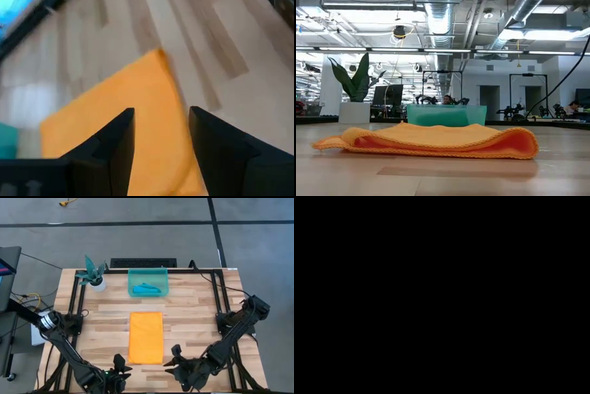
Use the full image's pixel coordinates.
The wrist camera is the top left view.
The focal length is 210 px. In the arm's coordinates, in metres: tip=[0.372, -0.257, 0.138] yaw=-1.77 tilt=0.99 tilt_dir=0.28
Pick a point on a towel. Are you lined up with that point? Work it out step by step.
Towel: at (152, 104)
Where the gripper would land, going straight down: (233, 153)
Gap right in the image ≈ -0.095 m
Gap up in the image ≈ 0.075 m
Image right, in the arm's axes = (cos(yaw), sin(yaw)) = (cos(-1.77), sin(-1.77)) = (-0.198, -0.980)
Image up, in the arm's axes = (-sin(yaw), cos(yaw)) = (0.980, -0.198)
Move = gap right * image right + gap up * image up = -0.095 * (-0.198, -0.980) + 0.075 * (0.980, -0.198) = (0.092, 0.078) m
Target = tip + move = (0.372, -0.257) + (0.092, 0.078) = (0.464, -0.179) m
Distance to move = sqrt(0.092^2 + 0.078^2) = 0.121 m
Lined up (within 0.02 m)? 0.121 >= 0.02, so no
